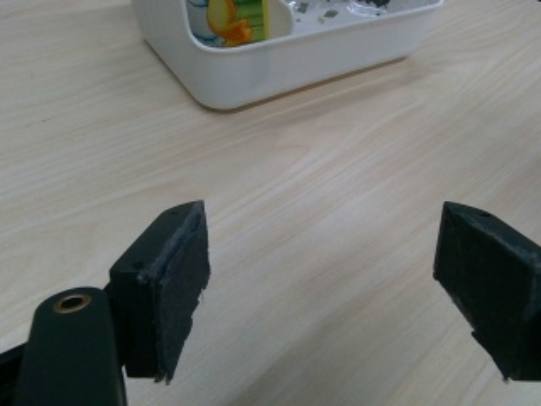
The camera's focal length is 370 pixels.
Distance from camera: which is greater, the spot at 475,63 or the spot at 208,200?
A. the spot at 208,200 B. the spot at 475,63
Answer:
B.
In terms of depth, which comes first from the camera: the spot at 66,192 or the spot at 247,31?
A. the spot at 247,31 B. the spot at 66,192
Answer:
B.
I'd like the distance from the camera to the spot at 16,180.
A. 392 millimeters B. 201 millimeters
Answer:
B.
